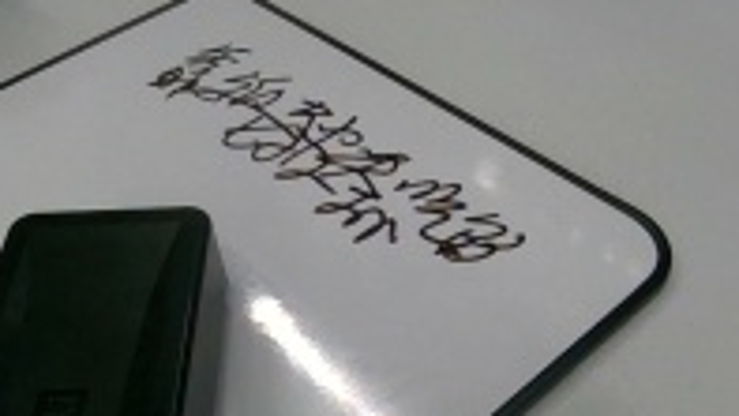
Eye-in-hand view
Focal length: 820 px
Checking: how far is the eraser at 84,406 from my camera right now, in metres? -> 0.149 metres
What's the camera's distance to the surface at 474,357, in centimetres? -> 19.4 centimetres
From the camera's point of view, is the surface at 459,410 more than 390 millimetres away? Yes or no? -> No
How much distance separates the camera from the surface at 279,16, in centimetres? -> 30.6 centimetres
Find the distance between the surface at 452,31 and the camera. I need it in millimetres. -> 303 millimetres
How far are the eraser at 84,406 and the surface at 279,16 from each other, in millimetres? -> 192 millimetres
